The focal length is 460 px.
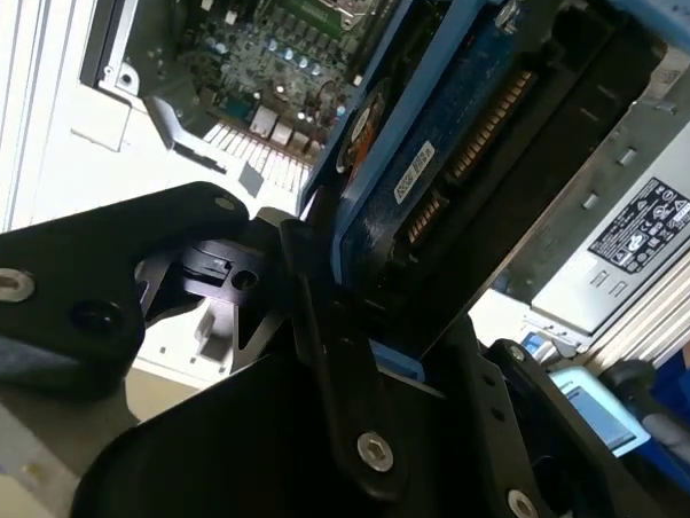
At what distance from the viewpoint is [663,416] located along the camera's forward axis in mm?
579

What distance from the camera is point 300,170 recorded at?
40.4 centimetres

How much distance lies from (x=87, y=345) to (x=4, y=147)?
0.513 metres

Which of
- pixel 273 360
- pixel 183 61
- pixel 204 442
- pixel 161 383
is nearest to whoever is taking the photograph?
pixel 204 442

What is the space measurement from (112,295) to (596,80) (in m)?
0.091

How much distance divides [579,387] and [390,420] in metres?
0.614

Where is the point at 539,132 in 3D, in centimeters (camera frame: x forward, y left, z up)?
(8.5, -3.7, 2.4)

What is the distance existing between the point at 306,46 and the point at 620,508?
0.393 m

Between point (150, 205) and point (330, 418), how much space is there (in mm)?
60

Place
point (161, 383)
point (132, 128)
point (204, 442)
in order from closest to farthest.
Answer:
point (204, 442) < point (132, 128) < point (161, 383)

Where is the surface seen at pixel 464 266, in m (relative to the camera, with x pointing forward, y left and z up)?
(0.099, -0.026, -0.002)

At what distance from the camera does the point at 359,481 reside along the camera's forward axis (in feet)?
0.201

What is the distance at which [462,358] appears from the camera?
104 millimetres

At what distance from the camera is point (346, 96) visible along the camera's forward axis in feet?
1.351

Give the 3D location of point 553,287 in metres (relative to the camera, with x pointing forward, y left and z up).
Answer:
(0.345, -0.159, -0.021)

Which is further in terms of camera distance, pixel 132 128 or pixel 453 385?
pixel 132 128

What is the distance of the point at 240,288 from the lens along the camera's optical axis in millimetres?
110

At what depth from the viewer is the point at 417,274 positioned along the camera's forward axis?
4.01 inches

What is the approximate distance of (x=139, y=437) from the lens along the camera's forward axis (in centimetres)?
6.1

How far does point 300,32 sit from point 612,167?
0.887ft

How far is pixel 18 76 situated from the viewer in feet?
1.376

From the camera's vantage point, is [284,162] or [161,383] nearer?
[284,162]

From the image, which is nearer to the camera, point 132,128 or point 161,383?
point 132,128
